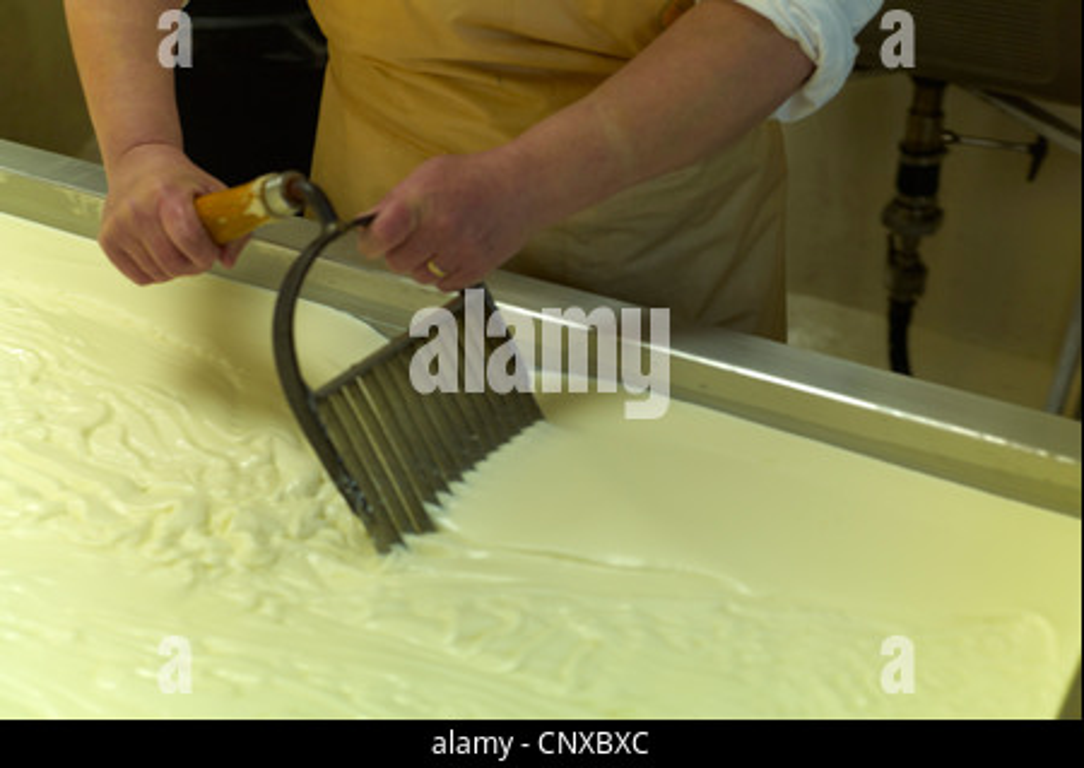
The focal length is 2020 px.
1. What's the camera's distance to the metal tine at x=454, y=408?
167 centimetres
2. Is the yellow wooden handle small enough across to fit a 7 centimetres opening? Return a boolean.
True
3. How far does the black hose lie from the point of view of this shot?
272 centimetres
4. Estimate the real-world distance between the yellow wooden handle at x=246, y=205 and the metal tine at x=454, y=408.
24 centimetres
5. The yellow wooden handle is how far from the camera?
160 centimetres
